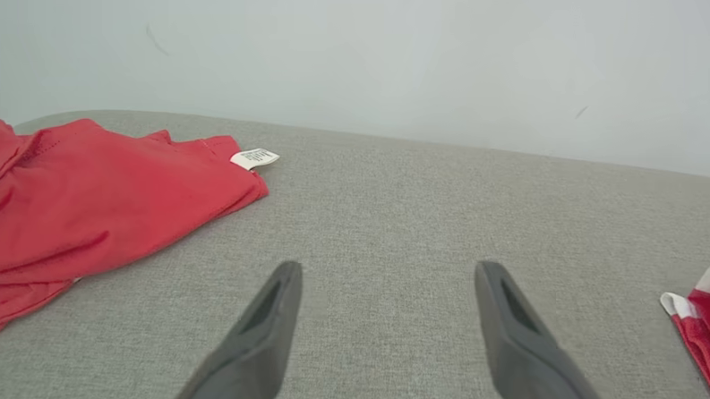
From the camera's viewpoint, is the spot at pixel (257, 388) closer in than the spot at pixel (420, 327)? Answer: Yes
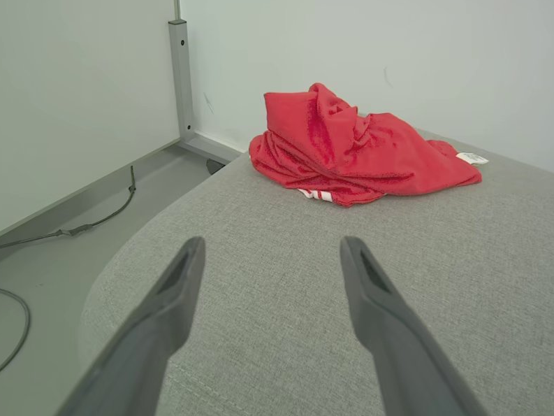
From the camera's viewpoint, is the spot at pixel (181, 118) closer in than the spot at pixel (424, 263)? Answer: No
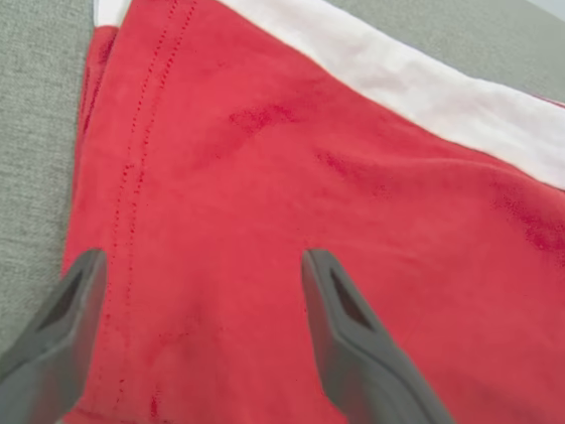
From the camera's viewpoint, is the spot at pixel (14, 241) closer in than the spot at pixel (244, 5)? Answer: Yes
